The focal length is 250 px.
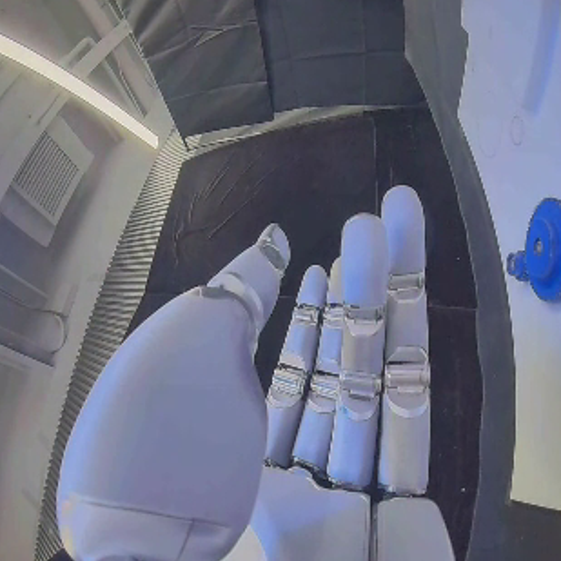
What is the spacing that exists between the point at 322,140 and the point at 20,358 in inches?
76.81

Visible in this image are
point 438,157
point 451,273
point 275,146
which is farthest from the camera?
point 275,146

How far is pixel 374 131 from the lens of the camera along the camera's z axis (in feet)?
3.504

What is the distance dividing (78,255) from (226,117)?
1202mm

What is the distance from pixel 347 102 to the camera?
1179 millimetres

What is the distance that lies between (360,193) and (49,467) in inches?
73.79

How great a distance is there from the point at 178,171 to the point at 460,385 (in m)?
1.606

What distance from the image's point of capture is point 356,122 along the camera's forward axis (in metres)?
1.122

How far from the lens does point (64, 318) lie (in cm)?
118.7

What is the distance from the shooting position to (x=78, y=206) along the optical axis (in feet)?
4.499

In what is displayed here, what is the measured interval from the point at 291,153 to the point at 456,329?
2.946 ft

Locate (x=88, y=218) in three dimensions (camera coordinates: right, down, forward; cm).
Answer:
(-134.4, -40.5, 139.7)

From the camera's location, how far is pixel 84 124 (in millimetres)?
1440

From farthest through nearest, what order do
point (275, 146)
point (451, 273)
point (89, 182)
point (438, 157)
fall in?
point (89, 182)
point (275, 146)
point (438, 157)
point (451, 273)

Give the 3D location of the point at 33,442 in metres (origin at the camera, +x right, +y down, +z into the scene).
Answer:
(-1.438, 0.724, 0.820)

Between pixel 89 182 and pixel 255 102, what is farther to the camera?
pixel 89 182

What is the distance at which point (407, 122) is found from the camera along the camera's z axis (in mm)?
1057

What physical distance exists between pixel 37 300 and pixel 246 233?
1.416 m

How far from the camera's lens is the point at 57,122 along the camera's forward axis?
117.8 cm

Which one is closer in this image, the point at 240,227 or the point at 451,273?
the point at 451,273

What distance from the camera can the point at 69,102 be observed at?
4.205ft

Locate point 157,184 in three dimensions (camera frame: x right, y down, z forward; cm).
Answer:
(-77.4, -52.2, 142.7)

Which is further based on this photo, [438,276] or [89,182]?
[89,182]
